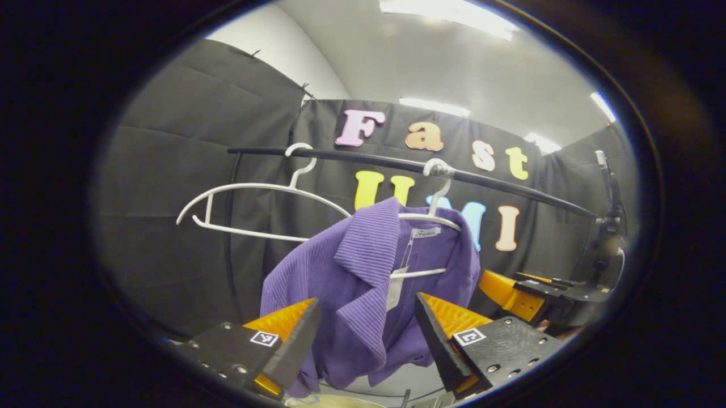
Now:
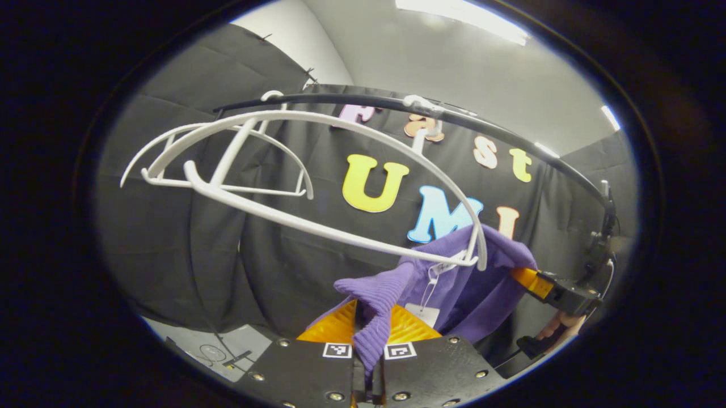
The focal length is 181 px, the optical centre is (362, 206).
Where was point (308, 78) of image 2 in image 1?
[305, 94]
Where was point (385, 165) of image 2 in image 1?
[392, 179]
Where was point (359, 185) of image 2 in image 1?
[369, 200]
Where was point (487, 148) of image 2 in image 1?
[484, 151]
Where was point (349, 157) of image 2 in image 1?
[358, 174]
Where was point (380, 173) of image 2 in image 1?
[388, 187]
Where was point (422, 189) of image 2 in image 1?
[428, 199]
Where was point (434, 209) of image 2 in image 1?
hidden
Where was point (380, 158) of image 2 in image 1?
[386, 173]
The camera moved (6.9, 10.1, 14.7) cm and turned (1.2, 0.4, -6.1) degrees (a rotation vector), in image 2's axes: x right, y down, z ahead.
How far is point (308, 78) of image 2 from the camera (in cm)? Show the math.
In image 1: (305, 94)
Lens distortion: too large to triangulate
Estimated depth ~ 114.7 cm
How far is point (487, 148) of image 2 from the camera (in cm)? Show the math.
In image 1: (484, 151)
Lens distortion: too large to triangulate
Estimated depth ~ 89.6 cm
